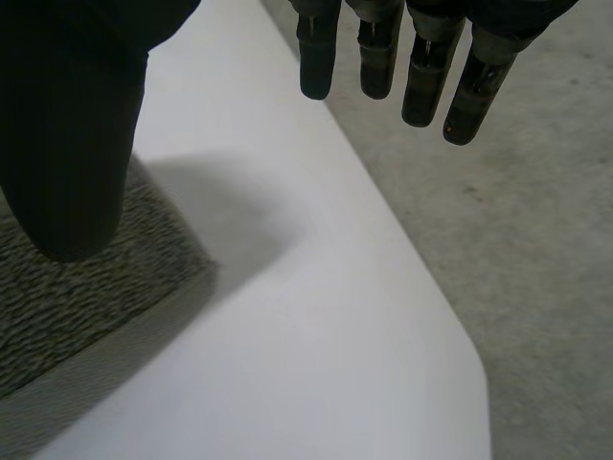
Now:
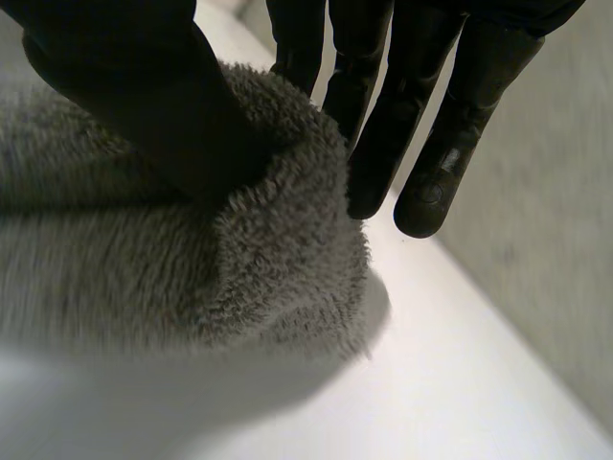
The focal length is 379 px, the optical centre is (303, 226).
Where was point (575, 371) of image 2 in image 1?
[406, 232]
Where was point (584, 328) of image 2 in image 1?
[422, 190]
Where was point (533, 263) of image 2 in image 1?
[389, 118]
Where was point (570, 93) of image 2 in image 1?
out of view
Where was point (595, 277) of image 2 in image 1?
[442, 137]
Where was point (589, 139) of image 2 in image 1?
out of view
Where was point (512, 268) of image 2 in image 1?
[368, 123]
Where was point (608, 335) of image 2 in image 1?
[441, 198]
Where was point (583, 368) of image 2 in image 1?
[413, 229]
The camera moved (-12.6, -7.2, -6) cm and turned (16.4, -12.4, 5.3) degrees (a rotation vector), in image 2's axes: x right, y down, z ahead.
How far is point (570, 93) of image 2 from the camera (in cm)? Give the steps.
Match in image 1: out of view, so can't triangulate
Estimated depth ~ 53.1 cm
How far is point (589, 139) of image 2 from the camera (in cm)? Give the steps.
Match in image 1: out of view, so can't triangulate
Estimated depth ~ 52.2 cm
